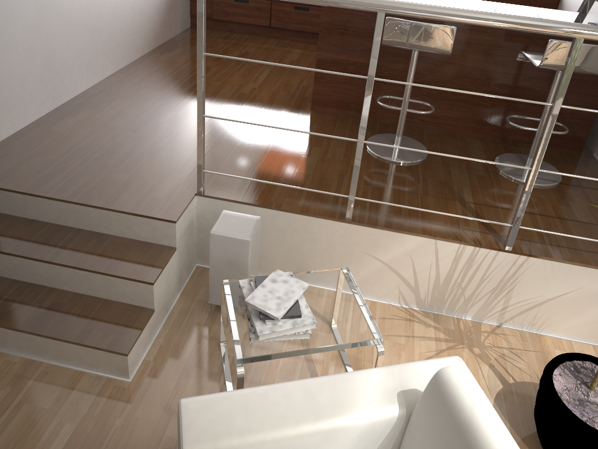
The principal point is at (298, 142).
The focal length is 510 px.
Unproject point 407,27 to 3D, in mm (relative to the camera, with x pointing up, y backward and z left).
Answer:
(601, -2680, -568)

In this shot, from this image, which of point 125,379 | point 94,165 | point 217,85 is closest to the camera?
point 125,379

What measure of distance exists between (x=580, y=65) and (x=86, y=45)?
10.0 ft

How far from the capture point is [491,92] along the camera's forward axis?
3.36 m

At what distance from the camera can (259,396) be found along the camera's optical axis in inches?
56.6

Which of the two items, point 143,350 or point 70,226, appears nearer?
point 143,350

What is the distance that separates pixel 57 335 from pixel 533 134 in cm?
300

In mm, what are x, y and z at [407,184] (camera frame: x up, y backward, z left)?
(-232, -2831, -603)

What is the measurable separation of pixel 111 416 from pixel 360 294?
1.07 metres

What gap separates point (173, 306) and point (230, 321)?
0.68m

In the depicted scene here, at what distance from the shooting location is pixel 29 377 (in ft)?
6.80

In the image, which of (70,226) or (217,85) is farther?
(217,85)

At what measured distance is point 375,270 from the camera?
256cm

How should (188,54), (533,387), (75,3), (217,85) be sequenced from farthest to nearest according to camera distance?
(188,54), (217,85), (75,3), (533,387)

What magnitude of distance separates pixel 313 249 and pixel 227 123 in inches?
44.7

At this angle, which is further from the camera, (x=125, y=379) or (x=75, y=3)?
(x=75, y=3)

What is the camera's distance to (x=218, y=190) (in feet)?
8.55

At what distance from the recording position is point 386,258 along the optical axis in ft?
8.25

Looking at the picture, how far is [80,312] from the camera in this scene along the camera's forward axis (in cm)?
220

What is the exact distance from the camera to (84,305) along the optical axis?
7.34ft

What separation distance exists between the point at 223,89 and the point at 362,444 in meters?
2.84

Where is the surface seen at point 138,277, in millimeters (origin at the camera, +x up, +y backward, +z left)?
(-582, -2211, 693)

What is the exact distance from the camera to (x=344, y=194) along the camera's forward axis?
8.79ft
